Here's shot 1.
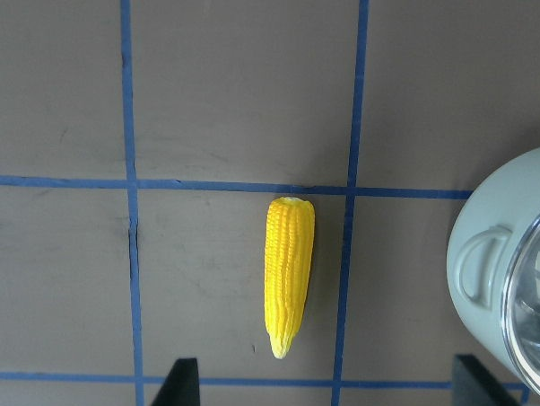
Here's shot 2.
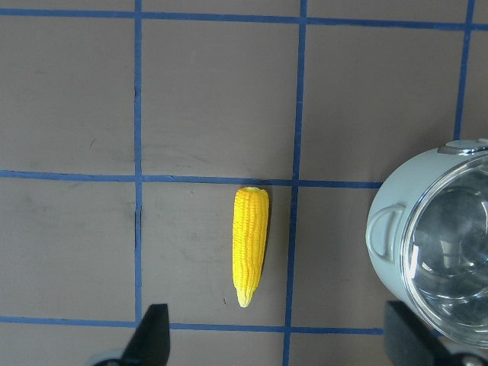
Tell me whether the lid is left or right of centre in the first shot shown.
right
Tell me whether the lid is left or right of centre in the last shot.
right
